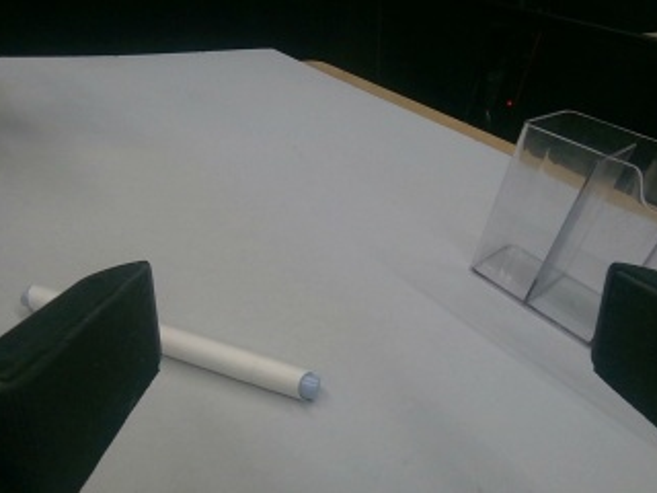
> Distance of the organiser near (610, 233) from the lens, in millimetres?
224 millimeters
> If I drew a straight line from the organiser near (610, 233) to the spot at (122, 31), how long would it be, in millimetres?
759 millimeters
> Depth estimate for the spot at (122, 31), please. (in millimetres)
711 millimeters
> Distance of the pen near (220, 358) from the lens, in millimetres?
194 millimeters
> The spot at (31, 327) vs the spot at (317, 181): is the first one nearer the camera?
Yes
> The spot at (436, 235): less than 700 millimeters from camera?
Yes
